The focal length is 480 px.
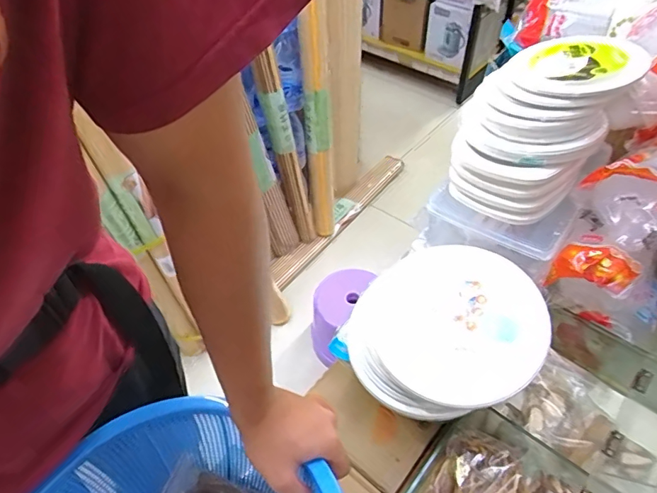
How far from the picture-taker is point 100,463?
49.6 cm

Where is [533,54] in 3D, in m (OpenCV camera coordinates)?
(0.260, -0.243, 0.603)

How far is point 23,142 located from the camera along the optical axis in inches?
8.08

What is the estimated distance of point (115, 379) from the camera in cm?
48.7

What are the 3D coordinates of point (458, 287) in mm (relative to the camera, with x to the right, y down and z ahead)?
(170, 54, 624)

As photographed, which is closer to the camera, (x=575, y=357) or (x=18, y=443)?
(x=18, y=443)

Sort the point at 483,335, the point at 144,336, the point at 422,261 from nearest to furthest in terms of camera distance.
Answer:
the point at 144,336 < the point at 483,335 < the point at 422,261

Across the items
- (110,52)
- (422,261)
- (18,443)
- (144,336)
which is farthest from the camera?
(422,261)

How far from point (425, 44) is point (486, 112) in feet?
5.56

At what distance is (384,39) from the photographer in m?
2.27

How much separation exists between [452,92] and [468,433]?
5.790 feet

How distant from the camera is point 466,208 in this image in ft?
2.18

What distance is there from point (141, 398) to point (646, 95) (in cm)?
69.2

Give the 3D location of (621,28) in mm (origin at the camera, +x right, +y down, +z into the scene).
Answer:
(414, -308, 672)

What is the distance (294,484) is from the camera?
446 millimetres

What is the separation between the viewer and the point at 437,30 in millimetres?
2043

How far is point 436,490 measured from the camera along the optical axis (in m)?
0.60

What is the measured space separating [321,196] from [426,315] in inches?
39.15

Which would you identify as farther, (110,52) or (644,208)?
(644,208)

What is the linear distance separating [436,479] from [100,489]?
1.295ft

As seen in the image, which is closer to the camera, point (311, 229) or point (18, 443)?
point (18, 443)

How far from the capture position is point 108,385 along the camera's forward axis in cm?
48.2

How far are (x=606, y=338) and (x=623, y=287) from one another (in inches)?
4.34
